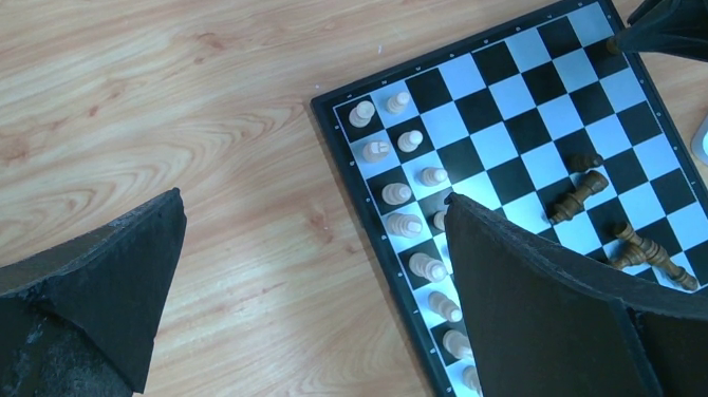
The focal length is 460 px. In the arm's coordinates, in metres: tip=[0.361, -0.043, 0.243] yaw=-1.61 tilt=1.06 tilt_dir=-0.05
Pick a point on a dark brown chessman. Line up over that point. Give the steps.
Dark brown chessman: at (595, 183)
Spot straight below the gripper: (307, 217)
Gap right in the image ~ 0.230 m
Gap up in the image ~ 0.029 m
Image right, in the arm's axes = (cos(yaw), sin(yaw)) = (cos(-1.61), sin(-1.61)) = (-0.039, -0.999)
Image up, in the arm's axes = (-sin(yaw), cos(yaw)) = (0.999, -0.039)
Move = gap right * image right + gap up * image up = 0.230 * (-0.039, -0.999) + 0.029 * (0.999, -0.039) = (0.020, -0.231) m
Goal = tip + move = (0.361, -0.043) + (0.020, -0.231) = (0.381, -0.274) m
Length of the move = sqrt(0.020**2 + (-0.231)**2) = 0.232 m
Lined up already (within 0.02 m)? 0.232 >= 0.02, so no
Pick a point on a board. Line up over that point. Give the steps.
Board: at (526, 98)
Spot straight below the gripper: (307, 217)
Gap right in the image ~ 0.184 m
Gap up in the image ~ 0.101 m
Image right, in the arm's axes = (cos(yaw), sin(yaw)) = (cos(-1.61), sin(-1.61)) = (-0.039, -0.999)
Image up, in the arm's axes = (-sin(yaw), cos(yaw)) = (0.999, -0.039)
Move = gap right * image right + gap up * image up = 0.184 * (-0.039, -0.999) + 0.101 * (0.999, -0.039) = (0.094, -0.188) m
Goal = tip + move = (0.361, -0.043) + (0.094, -0.188) = (0.455, -0.231) m
Length of the move = sqrt(0.094**2 + (-0.188)**2) = 0.210 m
Lined up already (within 0.02 m)? 0.210 >= 0.02, so no
